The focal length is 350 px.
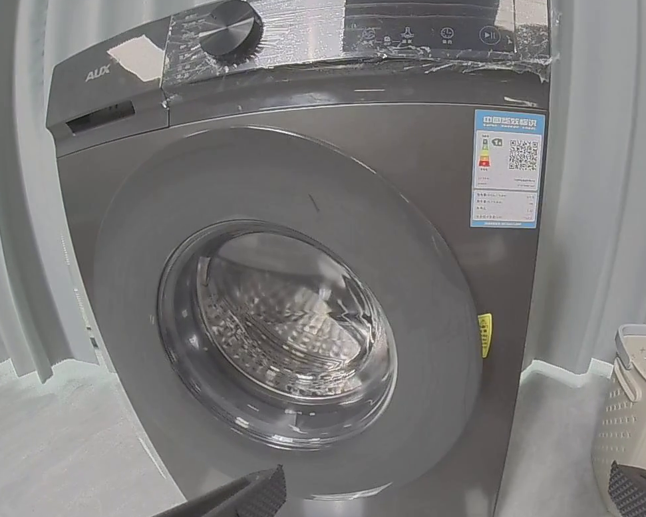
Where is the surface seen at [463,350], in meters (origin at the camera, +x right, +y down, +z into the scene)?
(0.129, 0.088, 0.300)

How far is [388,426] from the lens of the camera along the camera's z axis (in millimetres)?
368

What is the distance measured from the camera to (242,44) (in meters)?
0.300

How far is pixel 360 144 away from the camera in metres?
0.310

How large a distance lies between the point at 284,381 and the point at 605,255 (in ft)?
2.789

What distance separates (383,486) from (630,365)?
46.1 centimetres

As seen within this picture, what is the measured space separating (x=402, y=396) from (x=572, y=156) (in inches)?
31.94

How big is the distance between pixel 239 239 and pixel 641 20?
105.8 cm

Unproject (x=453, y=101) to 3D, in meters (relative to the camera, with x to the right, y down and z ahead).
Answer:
(0.105, -0.140, 0.277)

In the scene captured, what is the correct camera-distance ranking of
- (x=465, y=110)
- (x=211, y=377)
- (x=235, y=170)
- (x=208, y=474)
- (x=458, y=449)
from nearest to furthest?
1. (x=465, y=110)
2. (x=235, y=170)
3. (x=458, y=449)
4. (x=211, y=377)
5. (x=208, y=474)

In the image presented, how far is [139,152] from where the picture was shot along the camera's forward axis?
0.379 m

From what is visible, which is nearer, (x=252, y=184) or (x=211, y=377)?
(x=252, y=184)

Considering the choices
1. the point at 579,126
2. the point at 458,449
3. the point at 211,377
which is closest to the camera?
the point at 458,449

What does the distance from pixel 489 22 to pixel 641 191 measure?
83.8 centimetres

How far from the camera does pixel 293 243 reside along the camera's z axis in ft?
1.222

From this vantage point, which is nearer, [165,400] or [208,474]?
[165,400]

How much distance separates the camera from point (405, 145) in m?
0.300

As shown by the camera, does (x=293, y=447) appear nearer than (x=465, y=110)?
No

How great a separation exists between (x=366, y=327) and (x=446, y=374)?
4.06 inches

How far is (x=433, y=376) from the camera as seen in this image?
12.75 inches

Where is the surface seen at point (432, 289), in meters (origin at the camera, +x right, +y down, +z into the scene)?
(0.096, 0.027, 0.297)

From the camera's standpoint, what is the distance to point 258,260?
40.8cm

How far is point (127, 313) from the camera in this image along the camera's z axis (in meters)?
0.425
